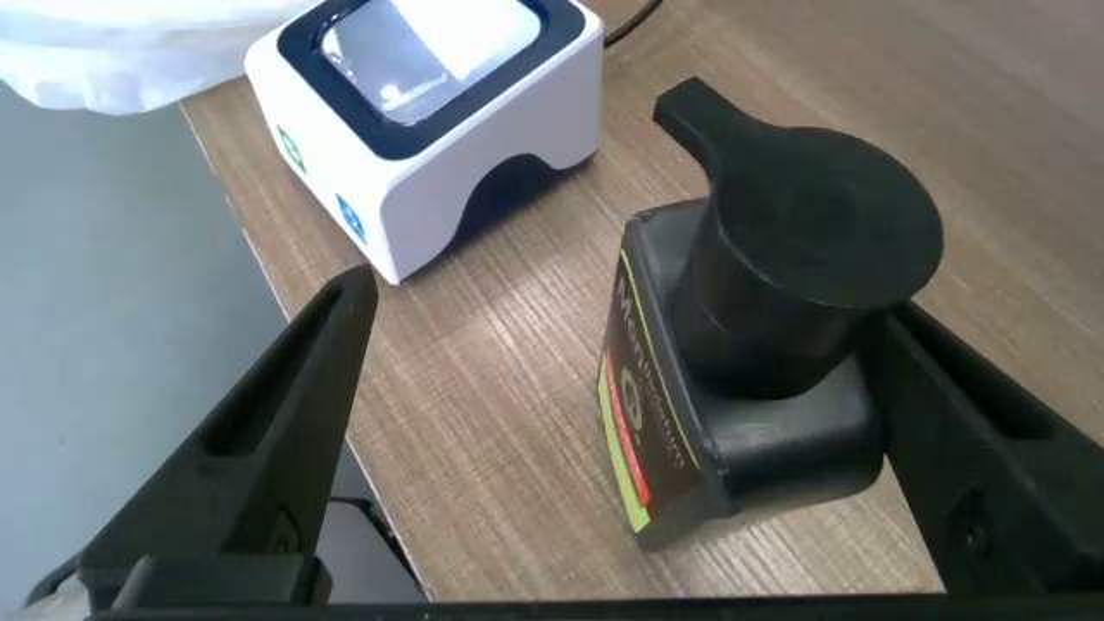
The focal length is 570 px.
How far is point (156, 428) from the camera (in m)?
0.93
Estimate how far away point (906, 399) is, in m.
0.09
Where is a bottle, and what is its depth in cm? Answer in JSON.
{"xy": [765, 268], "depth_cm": 7.4}
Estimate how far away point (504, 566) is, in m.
0.18
